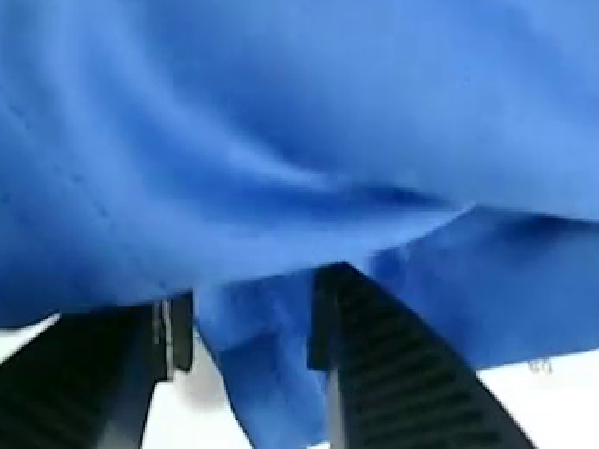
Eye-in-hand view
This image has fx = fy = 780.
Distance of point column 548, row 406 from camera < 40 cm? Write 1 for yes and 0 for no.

1

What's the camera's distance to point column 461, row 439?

9.3 cm.

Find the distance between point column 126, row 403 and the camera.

10.4 cm.

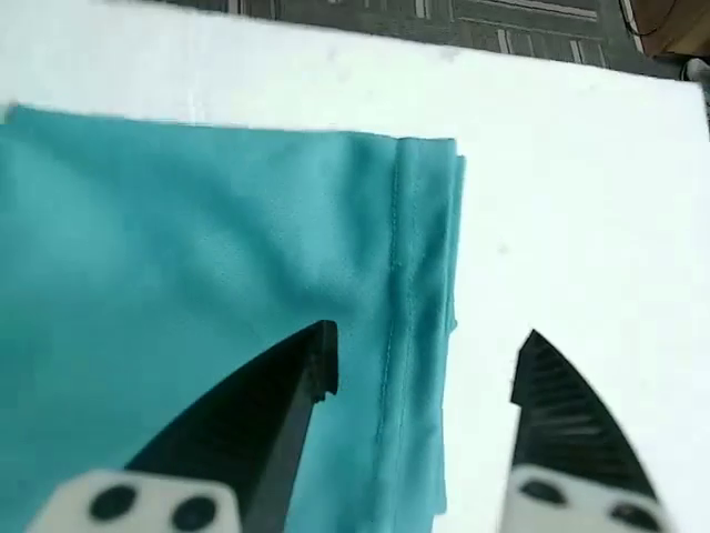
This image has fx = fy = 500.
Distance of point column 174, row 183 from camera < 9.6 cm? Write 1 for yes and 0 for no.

0

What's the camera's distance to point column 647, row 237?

33.2 cm.

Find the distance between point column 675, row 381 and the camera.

30.8 cm.

